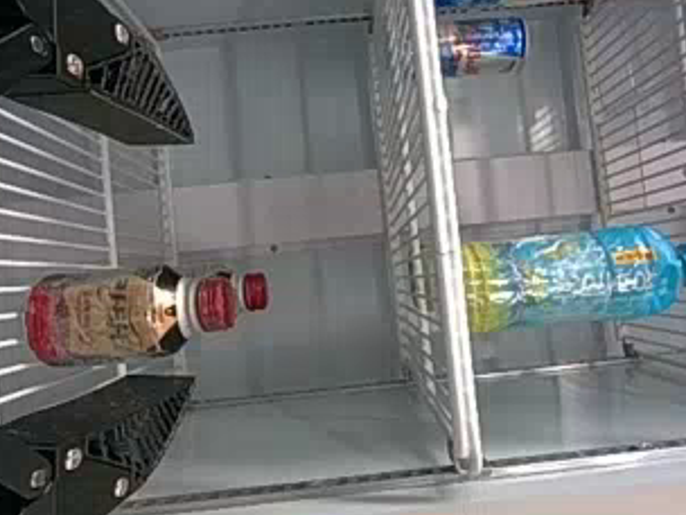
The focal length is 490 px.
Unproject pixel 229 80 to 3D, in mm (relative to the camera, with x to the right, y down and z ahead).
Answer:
(-150, -234, 651)

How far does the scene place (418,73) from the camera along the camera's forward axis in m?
0.29

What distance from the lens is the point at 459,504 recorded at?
289mm

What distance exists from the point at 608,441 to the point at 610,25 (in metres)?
0.52

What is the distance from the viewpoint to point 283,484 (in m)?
0.34

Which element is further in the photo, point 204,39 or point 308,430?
point 204,39

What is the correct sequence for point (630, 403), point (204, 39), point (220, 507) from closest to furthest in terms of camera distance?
1. point (220, 507)
2. point (630, 403)
3. point (204, 39)

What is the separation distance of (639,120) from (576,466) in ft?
1.49

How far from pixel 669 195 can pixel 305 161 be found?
45.8 cm

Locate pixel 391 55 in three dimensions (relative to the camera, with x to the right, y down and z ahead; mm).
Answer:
(45, -187, 452)

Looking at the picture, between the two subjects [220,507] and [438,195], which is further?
[220,507]

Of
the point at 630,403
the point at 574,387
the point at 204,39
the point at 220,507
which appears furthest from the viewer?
the point at 204,39

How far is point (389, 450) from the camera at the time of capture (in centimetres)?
38.1

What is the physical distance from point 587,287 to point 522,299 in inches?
1.78

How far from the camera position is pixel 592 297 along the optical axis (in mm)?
322

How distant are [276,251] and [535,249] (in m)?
0.38

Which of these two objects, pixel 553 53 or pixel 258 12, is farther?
pixel 553 53

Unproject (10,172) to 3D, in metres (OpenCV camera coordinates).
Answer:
(-0.403, -0.103, 0.605)

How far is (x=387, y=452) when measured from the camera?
1.239ft

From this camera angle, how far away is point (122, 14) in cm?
54.9

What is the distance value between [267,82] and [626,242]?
49.0 centimetres

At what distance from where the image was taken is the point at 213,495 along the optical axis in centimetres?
33.0

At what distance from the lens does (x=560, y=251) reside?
330 mm
